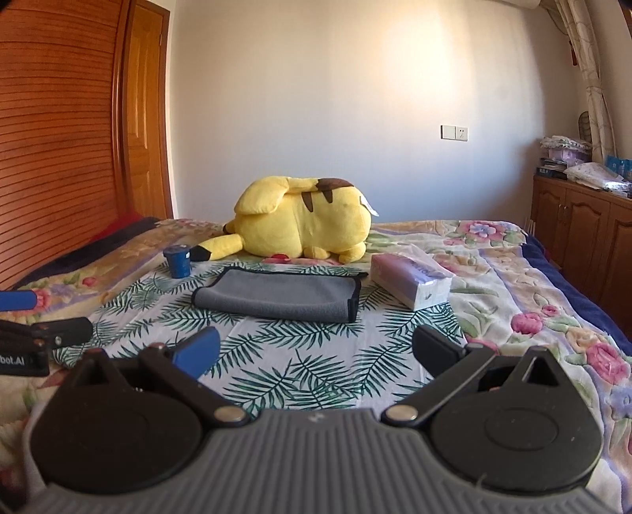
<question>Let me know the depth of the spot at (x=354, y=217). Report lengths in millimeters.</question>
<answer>742mm</answer>
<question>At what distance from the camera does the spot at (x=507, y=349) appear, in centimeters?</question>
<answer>38.6cm</answer>
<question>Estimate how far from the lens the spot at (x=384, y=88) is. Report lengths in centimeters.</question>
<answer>146.9cm</answer>
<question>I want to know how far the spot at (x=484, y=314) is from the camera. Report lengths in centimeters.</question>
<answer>48.8cm</answer>
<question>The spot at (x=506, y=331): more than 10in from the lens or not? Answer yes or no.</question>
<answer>Yes</answer>
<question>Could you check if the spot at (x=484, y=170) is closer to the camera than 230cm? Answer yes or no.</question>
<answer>Yes</answer>
